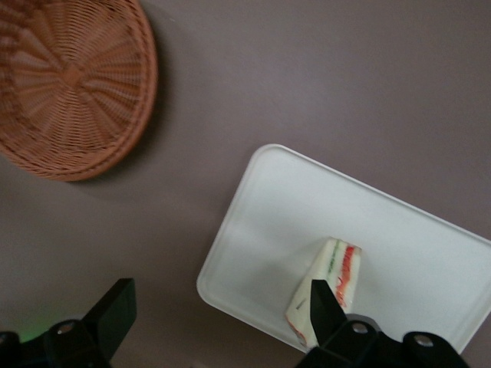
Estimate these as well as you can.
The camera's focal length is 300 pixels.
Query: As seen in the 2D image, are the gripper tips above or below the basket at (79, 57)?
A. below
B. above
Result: A. below
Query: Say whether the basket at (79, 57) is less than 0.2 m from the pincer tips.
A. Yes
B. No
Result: B. No
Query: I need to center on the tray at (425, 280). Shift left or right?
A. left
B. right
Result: B. right
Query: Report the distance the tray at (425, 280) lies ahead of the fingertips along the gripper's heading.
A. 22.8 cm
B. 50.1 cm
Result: A. 22.8 cm
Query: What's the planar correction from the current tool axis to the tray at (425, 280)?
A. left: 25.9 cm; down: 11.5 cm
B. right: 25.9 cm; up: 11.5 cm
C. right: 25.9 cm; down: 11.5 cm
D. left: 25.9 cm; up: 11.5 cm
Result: C. right: 25.9 cm; down: 11.5 cm
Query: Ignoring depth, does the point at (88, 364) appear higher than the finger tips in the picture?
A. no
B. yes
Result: A. no
